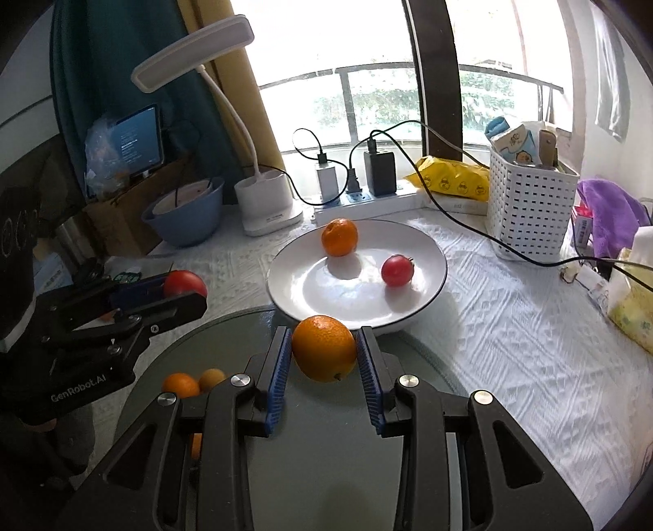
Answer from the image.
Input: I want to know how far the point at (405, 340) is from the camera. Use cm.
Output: 19.6
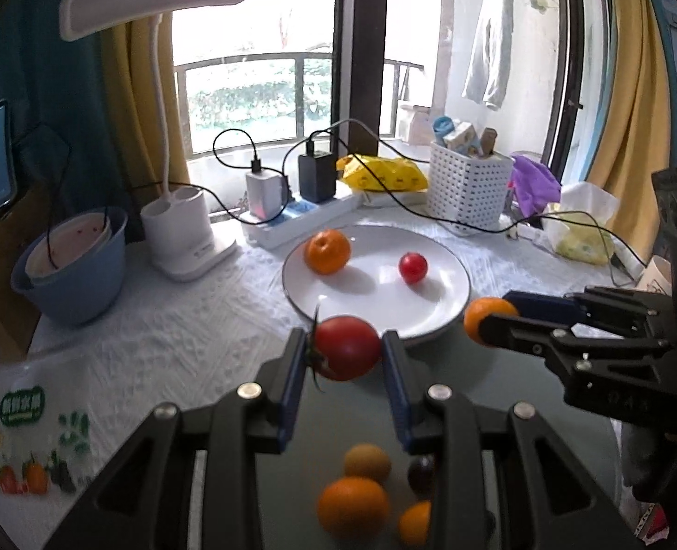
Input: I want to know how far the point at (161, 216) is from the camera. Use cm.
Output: 27.4
